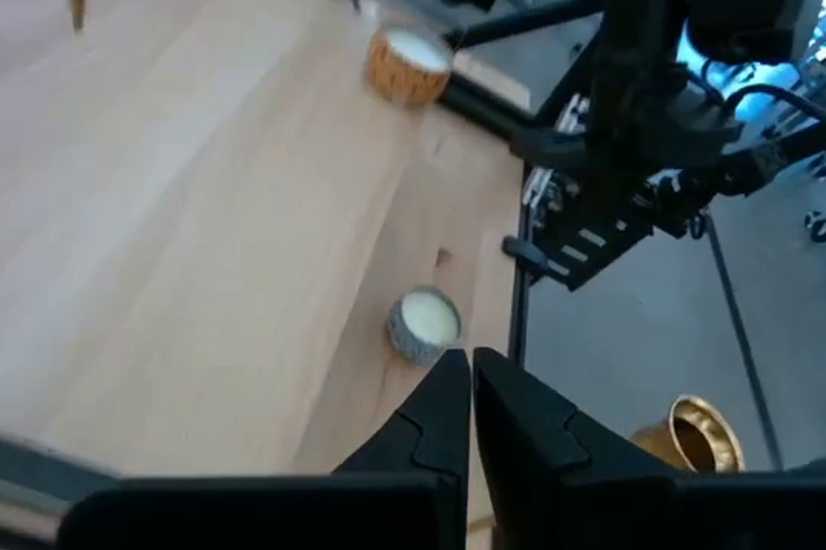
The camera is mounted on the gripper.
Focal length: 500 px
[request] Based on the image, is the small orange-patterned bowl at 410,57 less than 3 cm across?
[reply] Nope.
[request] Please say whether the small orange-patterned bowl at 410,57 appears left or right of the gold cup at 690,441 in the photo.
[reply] Left.
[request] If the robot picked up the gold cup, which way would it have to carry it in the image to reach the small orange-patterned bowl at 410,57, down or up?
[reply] Up.
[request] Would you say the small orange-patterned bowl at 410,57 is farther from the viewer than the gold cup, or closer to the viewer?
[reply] Farther.
